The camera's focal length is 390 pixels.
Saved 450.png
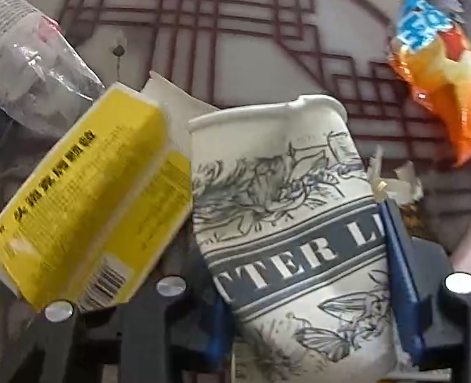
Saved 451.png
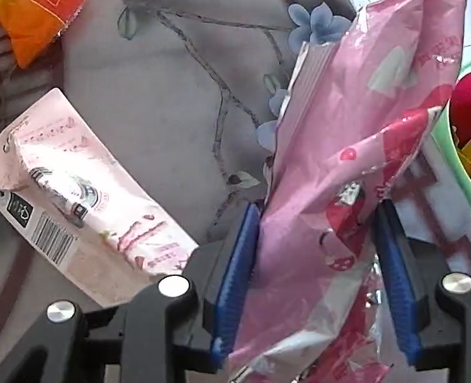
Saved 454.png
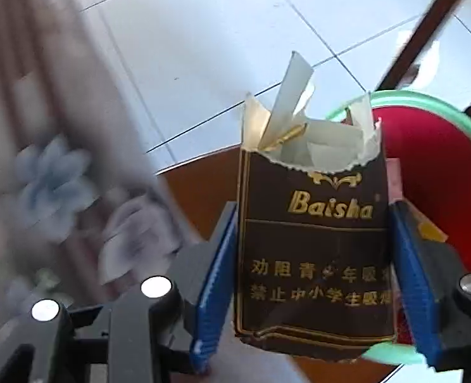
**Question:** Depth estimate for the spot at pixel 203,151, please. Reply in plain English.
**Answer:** In this image, the depth of the spot at pixel 203,151 is roughly 105.3 cm.

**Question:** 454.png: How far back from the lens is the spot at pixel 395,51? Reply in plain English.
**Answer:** The depth of the spot at pixel 395,51 is 118.1 cm.

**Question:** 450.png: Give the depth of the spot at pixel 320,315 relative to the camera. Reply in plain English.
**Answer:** Relative to the camera, the spot at pixel 320,315 sits at a depth of 9.0 cm.

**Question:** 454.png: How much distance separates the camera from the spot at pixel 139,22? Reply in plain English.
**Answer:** The depth of the spot at pixel 139,22 is 117.8 cm.

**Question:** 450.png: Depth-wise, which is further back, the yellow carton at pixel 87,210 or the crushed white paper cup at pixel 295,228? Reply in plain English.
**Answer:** Out of the yellow carton at pixel 87,210 and the crushed white paper cup at pixel 295,228, the one further from the camera is the yellow carton.

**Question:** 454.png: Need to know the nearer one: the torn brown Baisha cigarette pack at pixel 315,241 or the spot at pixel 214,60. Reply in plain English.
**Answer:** Between the spot at pixel 214,60 and the torn brown Baisha cigarette pack at pixel 315,241, the nearer to the camera turns out to be the torn brown Baisha cigarette pack at pixel 315,241.

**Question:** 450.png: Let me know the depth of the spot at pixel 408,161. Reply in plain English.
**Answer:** From the lens, the spot at pixel 408,161 is about 24.6 cm away.

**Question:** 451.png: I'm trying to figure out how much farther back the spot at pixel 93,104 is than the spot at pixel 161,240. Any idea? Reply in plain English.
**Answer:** Measured from the camera, the spot at pixel 93,104 sits behind the spot at pixel 161,240 by 7.5 cm.

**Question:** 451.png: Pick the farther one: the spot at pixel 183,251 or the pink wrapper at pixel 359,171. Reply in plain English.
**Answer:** Ranking the spot at pixel 183,251 and the pink wrapper at pixel 359,171 by depth, the farther comes out as the spot at pixel 183,251.

